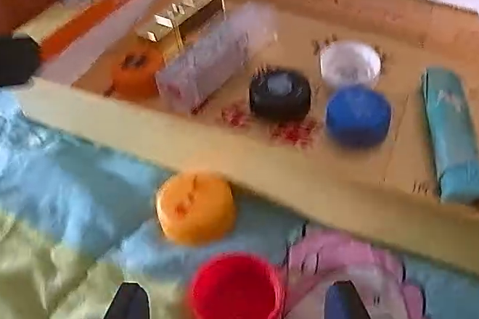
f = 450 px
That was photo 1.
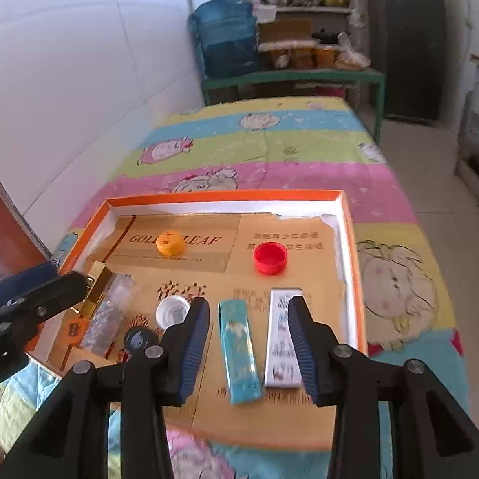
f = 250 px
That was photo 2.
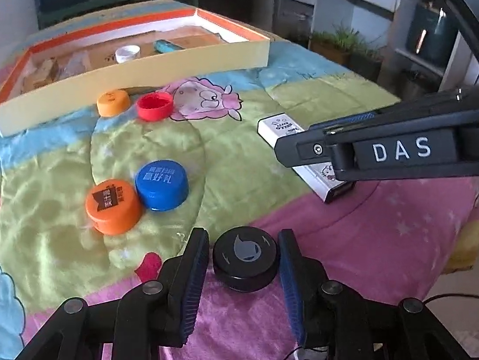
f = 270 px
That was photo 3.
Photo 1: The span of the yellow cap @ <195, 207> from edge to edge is 0.030m.
